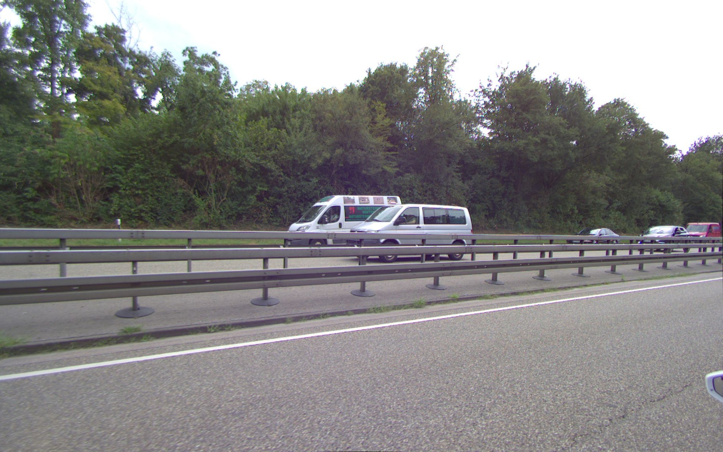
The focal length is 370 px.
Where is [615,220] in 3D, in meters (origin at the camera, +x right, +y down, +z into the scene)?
(33.19, -1.03, 49.08)

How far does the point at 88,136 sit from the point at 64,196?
10.6 ft

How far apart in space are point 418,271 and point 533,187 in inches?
1469

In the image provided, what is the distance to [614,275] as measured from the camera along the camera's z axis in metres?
11.5

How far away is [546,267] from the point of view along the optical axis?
39.6ft

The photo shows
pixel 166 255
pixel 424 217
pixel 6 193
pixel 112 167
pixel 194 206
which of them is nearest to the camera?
pixel 166 255

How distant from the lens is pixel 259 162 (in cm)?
2339

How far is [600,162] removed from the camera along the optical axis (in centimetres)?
4038

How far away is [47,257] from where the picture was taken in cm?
499

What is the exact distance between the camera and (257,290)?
22.7 ft

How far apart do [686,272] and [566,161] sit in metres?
28.0

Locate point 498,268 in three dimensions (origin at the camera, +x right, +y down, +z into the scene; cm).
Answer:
(336, 96, 928)

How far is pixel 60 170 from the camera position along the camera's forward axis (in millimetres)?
18468

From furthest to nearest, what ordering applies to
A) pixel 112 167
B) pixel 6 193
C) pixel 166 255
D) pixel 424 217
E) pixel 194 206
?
pixel 194 206 → pixel 112 167 → pixel 6 193 → pixel 424 217 → pixel 166 255

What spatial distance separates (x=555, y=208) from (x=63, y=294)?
44.3 metres

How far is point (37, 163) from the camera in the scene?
59.4 feet

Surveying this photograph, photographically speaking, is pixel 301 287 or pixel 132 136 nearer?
pixel 301 287

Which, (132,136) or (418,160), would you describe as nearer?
(132,136)

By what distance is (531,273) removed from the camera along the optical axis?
10651 mm

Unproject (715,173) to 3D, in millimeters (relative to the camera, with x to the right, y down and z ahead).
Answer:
(56839, -8510, 59966)

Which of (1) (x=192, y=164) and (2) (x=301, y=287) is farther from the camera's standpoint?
(1) (x=192, y=164)

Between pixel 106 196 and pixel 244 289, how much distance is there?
1879cm

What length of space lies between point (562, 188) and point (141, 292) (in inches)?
2001
